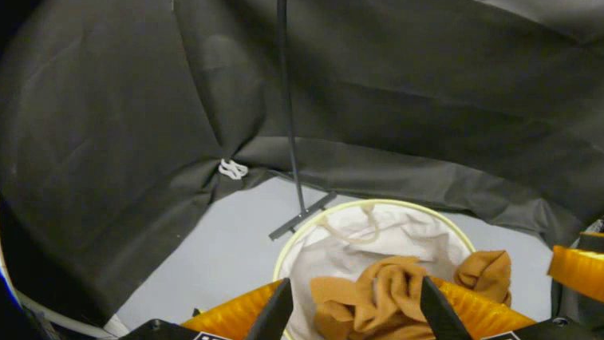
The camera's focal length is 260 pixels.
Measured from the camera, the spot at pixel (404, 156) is 79 cm away.
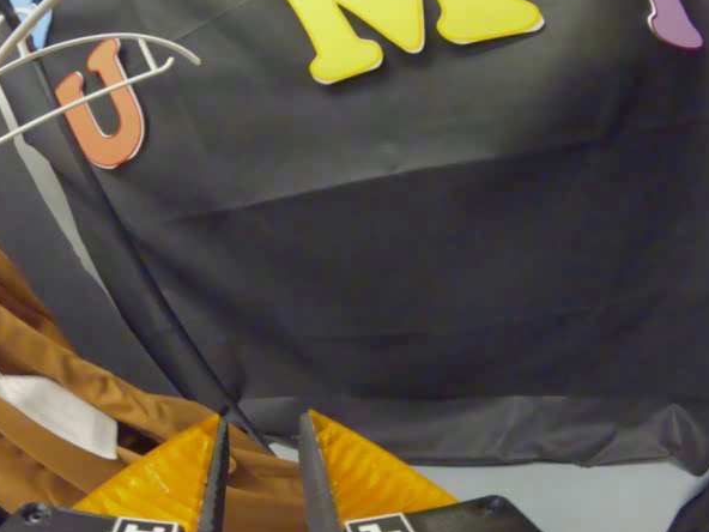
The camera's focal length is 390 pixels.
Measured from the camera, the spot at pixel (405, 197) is 55 cm away.
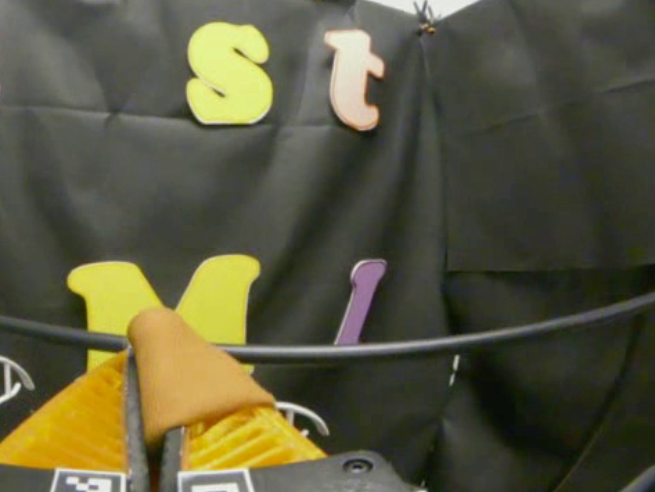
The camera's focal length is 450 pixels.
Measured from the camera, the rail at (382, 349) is 29 cm away.
